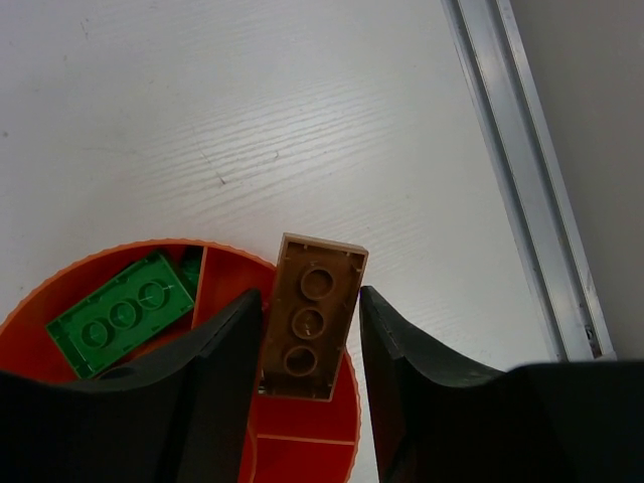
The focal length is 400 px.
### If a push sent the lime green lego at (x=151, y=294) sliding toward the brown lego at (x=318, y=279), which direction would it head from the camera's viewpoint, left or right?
right

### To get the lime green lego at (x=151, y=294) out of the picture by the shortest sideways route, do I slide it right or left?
left

